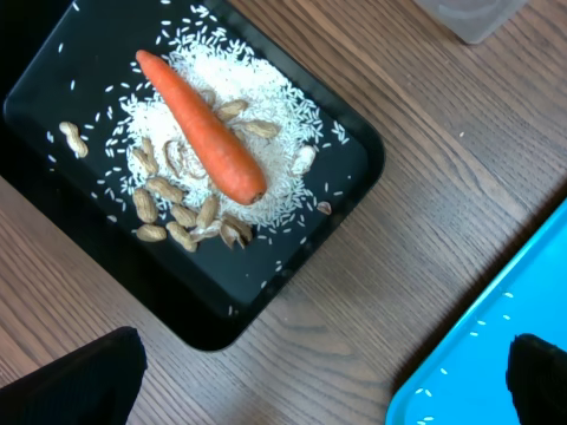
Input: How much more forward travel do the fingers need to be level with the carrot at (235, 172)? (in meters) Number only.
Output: 0.153
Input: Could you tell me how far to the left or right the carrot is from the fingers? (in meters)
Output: 0.056 left
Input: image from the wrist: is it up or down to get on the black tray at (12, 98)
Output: up
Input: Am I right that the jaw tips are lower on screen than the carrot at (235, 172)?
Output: yes
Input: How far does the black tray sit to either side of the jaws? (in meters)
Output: 0.239 left
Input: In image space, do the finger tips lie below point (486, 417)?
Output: no
